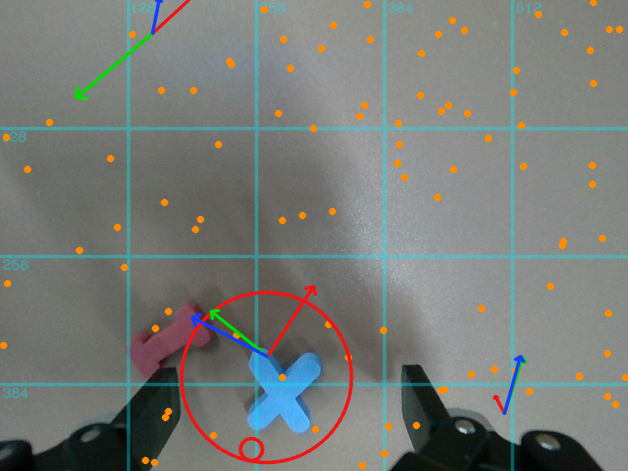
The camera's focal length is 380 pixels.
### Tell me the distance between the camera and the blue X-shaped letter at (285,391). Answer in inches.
6.0 in.

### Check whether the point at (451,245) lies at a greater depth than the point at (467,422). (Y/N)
Y.

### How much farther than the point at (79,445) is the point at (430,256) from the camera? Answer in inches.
2.3 in.

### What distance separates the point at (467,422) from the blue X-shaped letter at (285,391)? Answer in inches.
2.8 in.

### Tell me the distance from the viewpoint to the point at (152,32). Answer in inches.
5.5 in.

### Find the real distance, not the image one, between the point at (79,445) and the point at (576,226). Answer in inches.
7.6 in.

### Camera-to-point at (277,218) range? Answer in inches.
6.0 in.

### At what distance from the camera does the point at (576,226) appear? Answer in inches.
6.3 in.

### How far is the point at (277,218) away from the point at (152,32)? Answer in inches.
3.3 in.

